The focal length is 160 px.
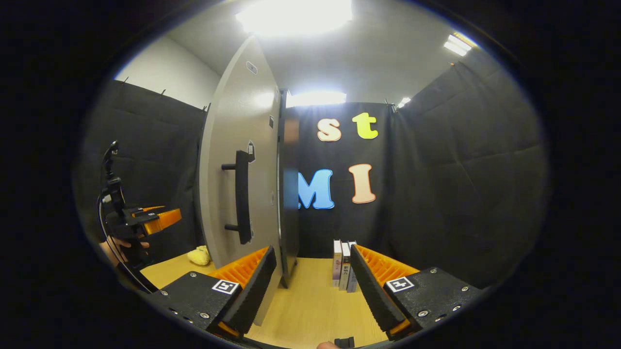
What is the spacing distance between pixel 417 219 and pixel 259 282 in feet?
2.83

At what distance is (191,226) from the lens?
2.046ft

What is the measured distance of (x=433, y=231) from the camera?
1.816 ft

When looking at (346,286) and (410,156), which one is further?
(410,156)

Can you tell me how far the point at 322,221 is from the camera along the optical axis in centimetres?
82.1

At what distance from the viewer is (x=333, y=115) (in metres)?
0.94

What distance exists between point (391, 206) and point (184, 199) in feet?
3.73

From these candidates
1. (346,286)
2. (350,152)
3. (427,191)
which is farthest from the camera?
(350,152)

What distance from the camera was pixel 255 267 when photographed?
0.11 meters

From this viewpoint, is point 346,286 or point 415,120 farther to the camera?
point 415,120

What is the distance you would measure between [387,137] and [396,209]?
0.51 m

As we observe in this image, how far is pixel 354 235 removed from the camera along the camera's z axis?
0.78m

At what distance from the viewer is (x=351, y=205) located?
815mm

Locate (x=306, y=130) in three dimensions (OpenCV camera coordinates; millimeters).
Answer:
(-27, -335, 928)

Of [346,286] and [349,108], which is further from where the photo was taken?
[349,108]

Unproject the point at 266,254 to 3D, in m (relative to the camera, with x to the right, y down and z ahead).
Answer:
(-0.045, 0.087, 0.133)

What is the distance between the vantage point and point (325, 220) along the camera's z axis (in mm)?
820

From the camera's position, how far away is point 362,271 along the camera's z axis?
0.352 feet

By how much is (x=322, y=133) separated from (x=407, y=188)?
0.64 m

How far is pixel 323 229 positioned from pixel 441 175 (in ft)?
2.37

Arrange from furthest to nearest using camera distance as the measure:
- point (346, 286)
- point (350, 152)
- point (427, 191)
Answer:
point (350, 152)
point (427, 191)
point (346, 286)

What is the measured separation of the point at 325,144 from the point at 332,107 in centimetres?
33.2

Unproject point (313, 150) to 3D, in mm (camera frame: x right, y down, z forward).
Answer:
(15, -183, 897)
